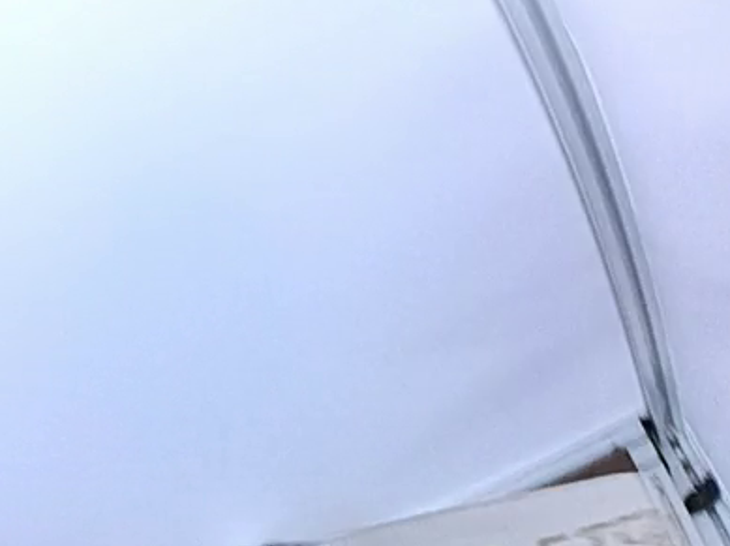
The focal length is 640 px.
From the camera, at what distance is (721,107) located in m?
0.239

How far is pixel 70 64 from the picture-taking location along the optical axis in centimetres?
35.4

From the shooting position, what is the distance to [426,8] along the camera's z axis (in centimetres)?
37.2

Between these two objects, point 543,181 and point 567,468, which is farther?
point 567,468

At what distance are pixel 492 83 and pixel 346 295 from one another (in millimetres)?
190

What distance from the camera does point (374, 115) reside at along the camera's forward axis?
16.07 inches

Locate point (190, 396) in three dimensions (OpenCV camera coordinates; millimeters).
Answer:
(-147, 104, 516)

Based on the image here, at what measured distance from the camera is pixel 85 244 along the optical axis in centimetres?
42.6

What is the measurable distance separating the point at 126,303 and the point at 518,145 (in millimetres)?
308

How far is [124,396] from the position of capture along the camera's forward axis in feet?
1.658

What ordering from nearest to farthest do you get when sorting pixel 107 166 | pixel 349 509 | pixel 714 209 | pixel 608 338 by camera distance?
pixel 714 209
pixel 107 166
pixel 608 338
pixel 349 509

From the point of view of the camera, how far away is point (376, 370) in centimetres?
52.7

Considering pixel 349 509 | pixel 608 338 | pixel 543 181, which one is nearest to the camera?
pixel 543 181

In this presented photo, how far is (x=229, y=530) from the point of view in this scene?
2.024 feet

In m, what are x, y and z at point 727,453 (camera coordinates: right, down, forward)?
(0.298, 0.137, 0.447)

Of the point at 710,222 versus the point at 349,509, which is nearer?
the point at 710,222

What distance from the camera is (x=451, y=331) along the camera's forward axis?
1.691 feet

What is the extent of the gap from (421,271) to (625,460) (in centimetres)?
29.2

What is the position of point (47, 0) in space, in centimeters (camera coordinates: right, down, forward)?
(-18.6, -17.0, 32.9)

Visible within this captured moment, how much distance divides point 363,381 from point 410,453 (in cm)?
10.6

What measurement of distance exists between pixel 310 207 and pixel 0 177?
21.8cm

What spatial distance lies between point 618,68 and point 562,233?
0.560 ft

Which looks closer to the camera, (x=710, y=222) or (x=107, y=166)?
(x=710, y=222)
